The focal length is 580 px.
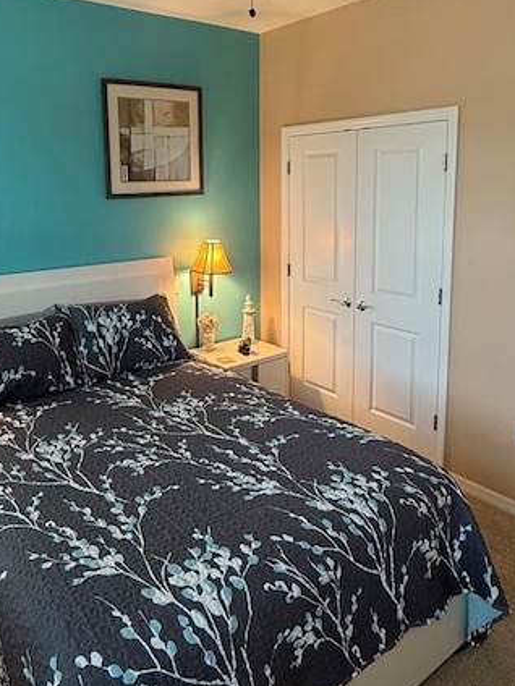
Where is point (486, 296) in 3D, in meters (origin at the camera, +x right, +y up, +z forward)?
(1.15, 0.27, 3.01)

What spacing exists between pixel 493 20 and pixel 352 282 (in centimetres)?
161

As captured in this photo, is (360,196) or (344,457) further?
(360,196)

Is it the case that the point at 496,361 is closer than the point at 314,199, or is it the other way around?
the point at 496,361

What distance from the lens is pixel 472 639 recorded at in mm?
2319

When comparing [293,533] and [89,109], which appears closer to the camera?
[293,533]

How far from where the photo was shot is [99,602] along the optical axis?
4.99ft

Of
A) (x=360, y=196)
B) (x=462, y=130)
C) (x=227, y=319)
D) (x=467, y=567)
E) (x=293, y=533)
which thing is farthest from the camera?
(x=227, y=319)

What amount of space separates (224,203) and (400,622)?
275 centimetres

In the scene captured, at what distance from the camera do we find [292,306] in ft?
13.4

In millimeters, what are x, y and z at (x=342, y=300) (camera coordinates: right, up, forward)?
(529, 310, 3729)

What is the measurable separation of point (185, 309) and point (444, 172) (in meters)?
1.82

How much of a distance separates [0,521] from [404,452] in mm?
1394

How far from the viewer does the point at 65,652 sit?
1.40 meters

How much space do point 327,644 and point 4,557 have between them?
0.93 meters

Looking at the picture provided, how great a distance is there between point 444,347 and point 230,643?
215 centimetres

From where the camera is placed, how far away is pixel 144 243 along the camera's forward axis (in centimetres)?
356

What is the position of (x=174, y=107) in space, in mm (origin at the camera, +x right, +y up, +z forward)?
(-535, 1518, 3477)

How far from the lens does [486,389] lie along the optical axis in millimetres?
3127

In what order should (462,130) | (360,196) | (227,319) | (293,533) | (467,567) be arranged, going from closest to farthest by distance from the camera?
(293,533)
(467,567)
(462,130)
(360,196)
(227,319)

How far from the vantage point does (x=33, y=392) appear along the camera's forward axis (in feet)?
8.92

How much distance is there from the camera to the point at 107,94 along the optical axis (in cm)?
317

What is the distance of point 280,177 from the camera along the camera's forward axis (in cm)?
390
